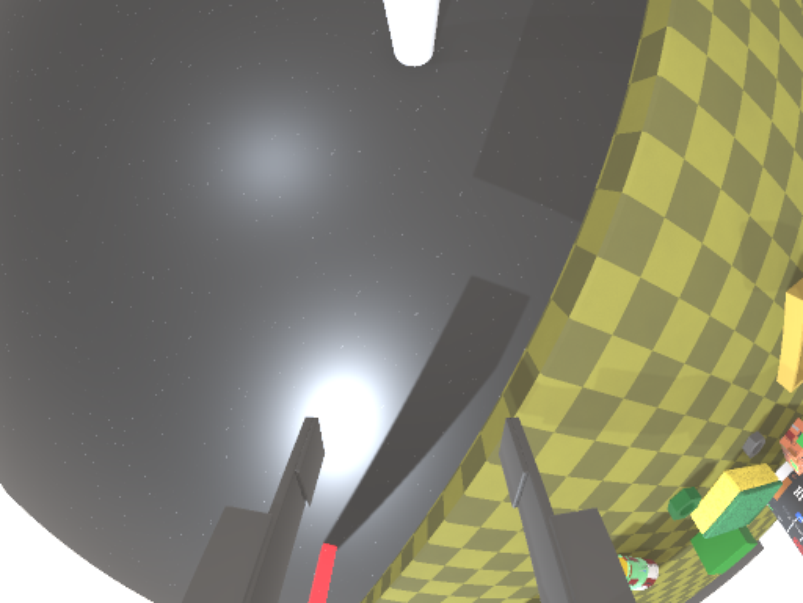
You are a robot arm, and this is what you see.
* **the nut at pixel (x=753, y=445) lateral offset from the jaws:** right by 277 millimeters
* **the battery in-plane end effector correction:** right by 206 millimeters / down by 212 millimeters
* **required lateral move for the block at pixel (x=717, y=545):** right
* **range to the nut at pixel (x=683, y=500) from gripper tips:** 253 millimeters
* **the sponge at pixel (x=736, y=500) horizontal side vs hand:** right
